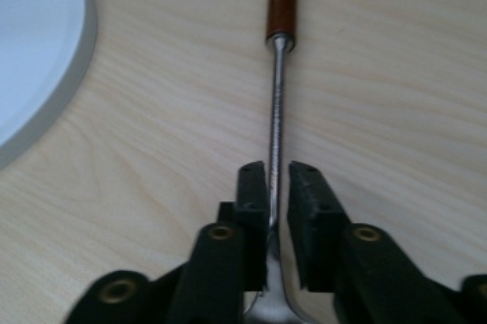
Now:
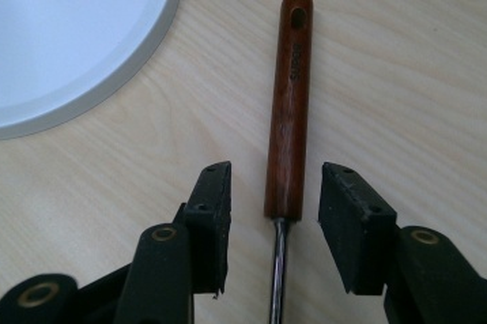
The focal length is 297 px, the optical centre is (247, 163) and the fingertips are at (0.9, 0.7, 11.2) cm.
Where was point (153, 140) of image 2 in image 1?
[75, 182]
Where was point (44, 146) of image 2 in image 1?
out of view
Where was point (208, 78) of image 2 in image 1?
[127, 112]
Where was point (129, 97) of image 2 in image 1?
[50, 143]
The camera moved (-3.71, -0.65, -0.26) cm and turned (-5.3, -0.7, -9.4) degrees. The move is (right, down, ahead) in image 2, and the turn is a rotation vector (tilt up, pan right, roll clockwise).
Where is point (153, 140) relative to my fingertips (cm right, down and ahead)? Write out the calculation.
Same point in image 1: (75, 182)
Lens distortion: small
With the camera's turn undone = (75, 182) rotated by (5.3, 0.7, 9.4) degrees = (81, 127)
Disparity in x = 81 - 153 = -72 px
Pixels from centre = 81 - 247 = -166 px
Depth = (focal length * move right - pixels from centre * move ahead) / disparity = (297 * (-3.71) - (-166) * (-0.26)) / (-72) = (-1101.87 - 43.16) / (-72) = -1145.03 / (-72) = 15.9 cm
Right of the camera = (x - centre x) * depth / focal length = (153 - 247) * 15.9 / 297 = -5.0 cm
Down from the camera = (y - centre y) * depth / focal length = (140 - 163) * 15.9 / 297 = -1.2 cm
From the fingertips = (right, down, depth) - fingertips = (-5.0, -1.2, 15.9) - (0.9, 0.7, 11.2) = (-5.9, -1.9, 4.7) cm
Between the fingers? no
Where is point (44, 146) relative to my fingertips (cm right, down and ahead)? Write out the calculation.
Same point in image 1: out of view, so can't triangulate
Depth ~ 15.9 cm
Right of the camera = (x - centre x) * depth / focal length = (44 - 247) * 15.9 / 297 = -10.9 cm
Down from the camera = (y - centre y) * depth / focal length = (146 - 163) * 15.9 / 297 = -0.9 cm
From the fingertips = (right, down, depth) - fingertips = (-10.9, -0.9, 15.9) - (0.9, 0.7, 11.2) = (-11.8, -1.6, 4.7) cm
Between the fingers? no
